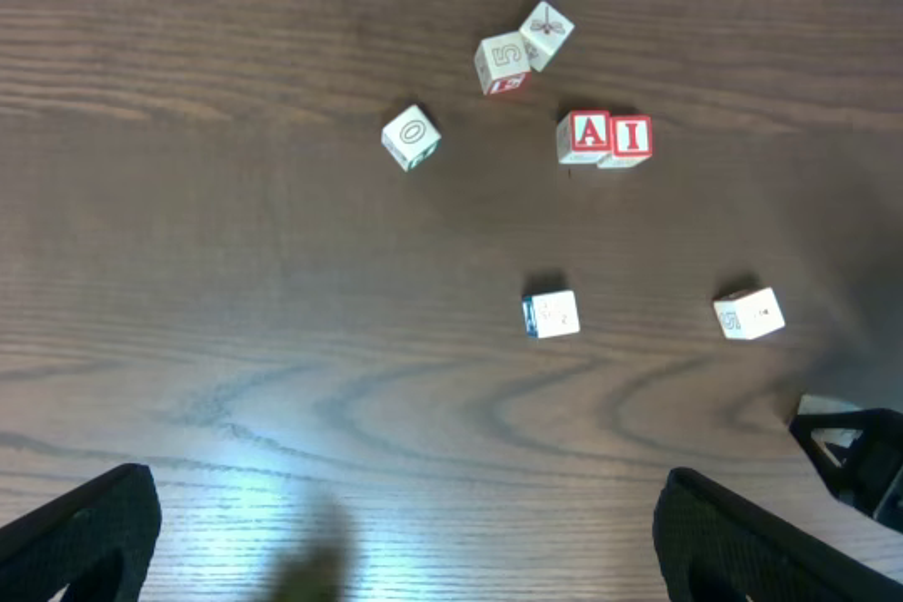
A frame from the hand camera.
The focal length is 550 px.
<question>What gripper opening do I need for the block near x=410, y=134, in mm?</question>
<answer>~34 mm</answer>
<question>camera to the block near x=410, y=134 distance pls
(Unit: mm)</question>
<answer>~381 mm</answer>
